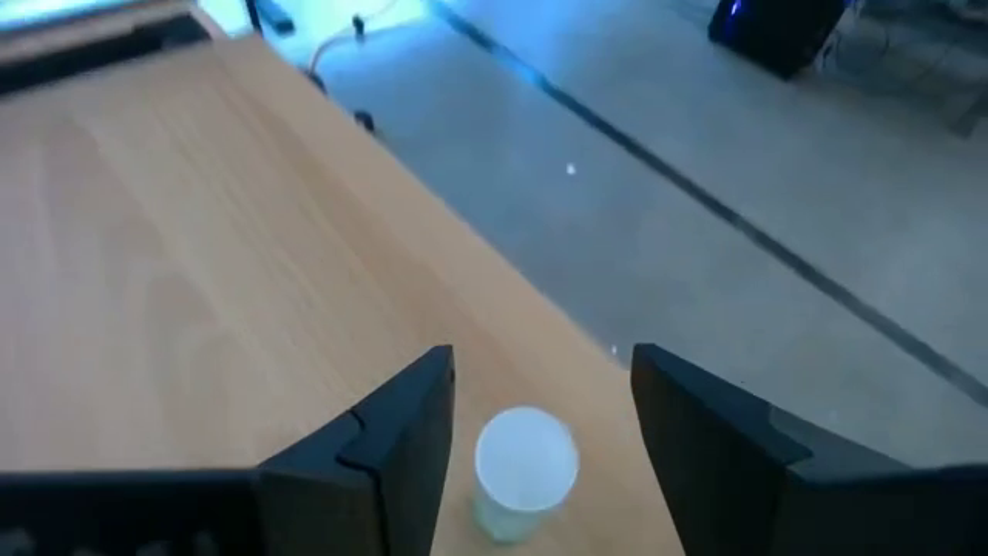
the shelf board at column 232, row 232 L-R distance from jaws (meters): 0.138 to the left
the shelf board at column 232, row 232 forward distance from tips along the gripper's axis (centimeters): 12.9
